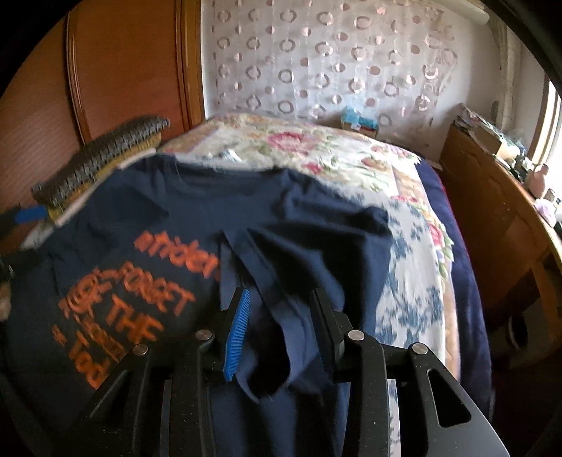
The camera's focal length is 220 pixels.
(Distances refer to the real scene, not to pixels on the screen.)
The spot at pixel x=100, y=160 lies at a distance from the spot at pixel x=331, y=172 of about 66.4 centimetres.
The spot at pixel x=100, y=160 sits 28.4 centimetres from the camera.
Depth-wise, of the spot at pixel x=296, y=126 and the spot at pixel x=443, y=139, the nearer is the spot at pixel x=296, y=126.
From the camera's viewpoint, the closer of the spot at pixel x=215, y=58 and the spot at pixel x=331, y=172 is the spot at pixel x=331, y=172.
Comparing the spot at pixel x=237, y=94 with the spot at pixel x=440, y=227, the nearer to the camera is the spot at pixel x=440, y=227.
